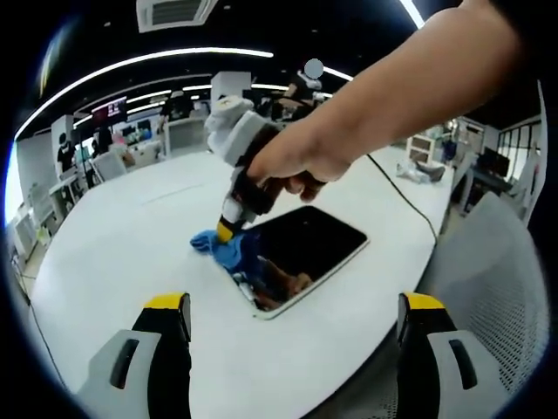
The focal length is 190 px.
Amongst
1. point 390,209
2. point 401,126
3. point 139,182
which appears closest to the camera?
point 401,126

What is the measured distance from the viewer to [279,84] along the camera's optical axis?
193.96 inches

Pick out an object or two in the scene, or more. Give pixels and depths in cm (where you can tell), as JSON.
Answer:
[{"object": "cable", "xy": [399, 191]}, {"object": "flat rectangular mirror", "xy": [305, 249]}, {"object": "blue cleaning cloth", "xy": [225, 249], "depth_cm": 25.4}, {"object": "grey mesh chair", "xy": [487, 263]}, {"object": "white table", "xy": [131, 236], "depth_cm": 29.1}]

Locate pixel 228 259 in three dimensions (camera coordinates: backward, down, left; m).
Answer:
(-0.246, 0.064, 0.086)

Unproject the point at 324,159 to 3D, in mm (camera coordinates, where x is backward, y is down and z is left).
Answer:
(-163, -50, -32)

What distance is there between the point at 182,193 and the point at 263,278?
1.311 ft

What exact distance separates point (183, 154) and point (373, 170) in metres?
1.738

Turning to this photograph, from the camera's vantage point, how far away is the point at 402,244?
0.297 m

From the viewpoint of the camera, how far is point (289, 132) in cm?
16.4

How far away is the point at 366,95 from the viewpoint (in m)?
0.116

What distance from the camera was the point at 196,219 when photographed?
0.358m

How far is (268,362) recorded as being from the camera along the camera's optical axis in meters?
0.138

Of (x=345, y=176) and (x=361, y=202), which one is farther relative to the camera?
(x=345, y=176)

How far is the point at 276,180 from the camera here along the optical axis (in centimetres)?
22.5

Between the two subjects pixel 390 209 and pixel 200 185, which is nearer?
pixel 390 209

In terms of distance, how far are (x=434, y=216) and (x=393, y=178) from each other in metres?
0.293

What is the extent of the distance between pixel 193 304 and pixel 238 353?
0.289 ft

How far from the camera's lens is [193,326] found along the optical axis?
0.534 feet
